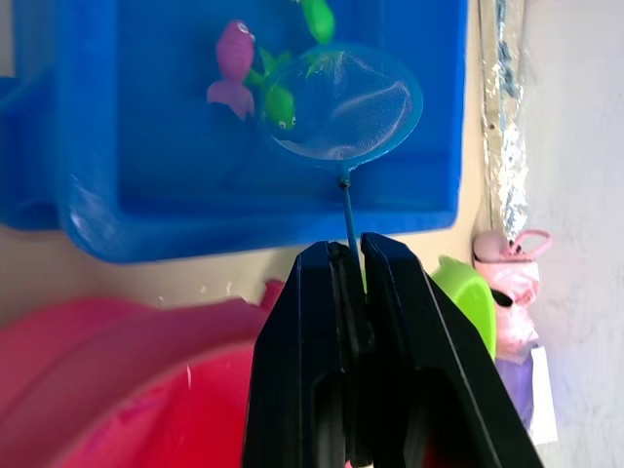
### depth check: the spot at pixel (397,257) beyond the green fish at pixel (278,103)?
No.

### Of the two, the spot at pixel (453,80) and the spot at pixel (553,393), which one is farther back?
The spot at pixel (553,393).

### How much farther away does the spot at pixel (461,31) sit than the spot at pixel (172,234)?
11.7 centimetres.

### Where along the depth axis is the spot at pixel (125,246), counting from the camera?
8.7 centimetres.

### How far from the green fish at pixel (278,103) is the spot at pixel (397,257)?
12.5 centimetres.

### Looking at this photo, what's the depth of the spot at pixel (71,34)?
7.4 centimetres.

